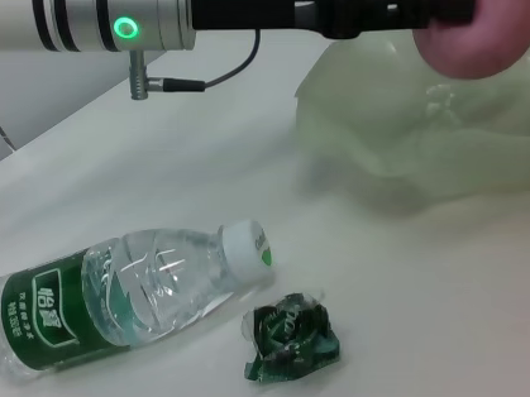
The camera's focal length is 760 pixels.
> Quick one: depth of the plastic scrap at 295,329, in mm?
359 millimetres
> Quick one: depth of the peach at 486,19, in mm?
372 millimetres
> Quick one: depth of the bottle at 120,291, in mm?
411 millimetres
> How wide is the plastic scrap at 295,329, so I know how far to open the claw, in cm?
3.8 centimetres
